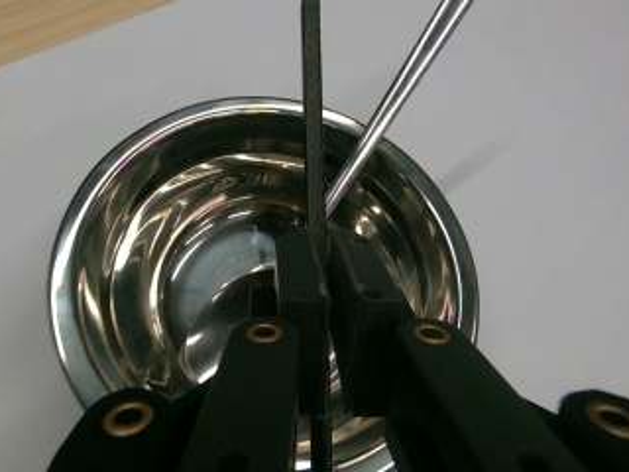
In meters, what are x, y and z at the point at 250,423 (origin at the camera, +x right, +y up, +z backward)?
(-0.008, -0.023, -0.053)

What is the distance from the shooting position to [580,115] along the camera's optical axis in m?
0.279

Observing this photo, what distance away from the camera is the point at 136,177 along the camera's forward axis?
0.146m

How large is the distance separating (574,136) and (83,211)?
0.901 ft

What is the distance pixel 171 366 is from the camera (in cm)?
14.7

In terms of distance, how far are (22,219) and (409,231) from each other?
0.164 metres

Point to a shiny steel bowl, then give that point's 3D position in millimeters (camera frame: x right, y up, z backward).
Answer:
(162,244), at (-60, -4, -165)

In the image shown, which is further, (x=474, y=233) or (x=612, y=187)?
(x=612, y=187)

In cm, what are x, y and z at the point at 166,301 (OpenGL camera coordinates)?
(-5.8, -2.6, -16.2)

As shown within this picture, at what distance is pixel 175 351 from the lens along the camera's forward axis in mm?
155

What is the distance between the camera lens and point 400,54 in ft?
0.886

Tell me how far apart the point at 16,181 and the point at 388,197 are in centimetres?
16.5

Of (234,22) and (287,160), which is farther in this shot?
(234,22)

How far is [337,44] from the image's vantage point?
0.263 metres

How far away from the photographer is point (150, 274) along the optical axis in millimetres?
160

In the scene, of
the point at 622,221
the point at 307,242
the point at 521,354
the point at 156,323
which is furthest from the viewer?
the point at 622,221

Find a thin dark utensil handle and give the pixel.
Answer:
(313, 109)

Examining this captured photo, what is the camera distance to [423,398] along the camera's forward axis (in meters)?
0.063

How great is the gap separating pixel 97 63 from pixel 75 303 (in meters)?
0.161
